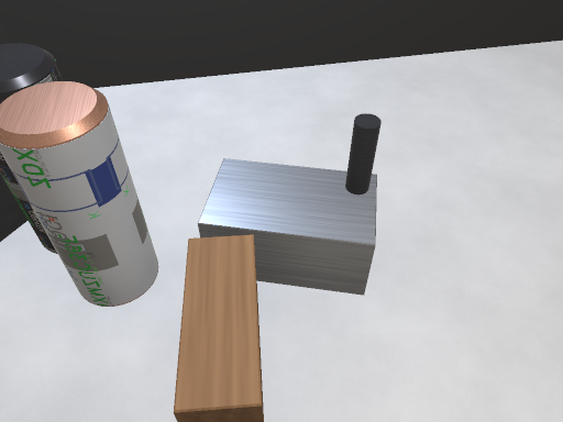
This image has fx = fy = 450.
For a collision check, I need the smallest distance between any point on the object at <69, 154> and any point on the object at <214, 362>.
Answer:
32 millimeters
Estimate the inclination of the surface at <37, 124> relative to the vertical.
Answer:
90°
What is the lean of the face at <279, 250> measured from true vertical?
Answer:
0°
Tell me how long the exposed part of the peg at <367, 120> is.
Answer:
51 millimeters
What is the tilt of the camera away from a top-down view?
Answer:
44°
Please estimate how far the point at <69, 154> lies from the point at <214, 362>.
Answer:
114 millimeters
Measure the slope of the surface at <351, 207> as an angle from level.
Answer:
0°
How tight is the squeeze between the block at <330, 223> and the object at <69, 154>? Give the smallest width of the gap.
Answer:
33 millimeters
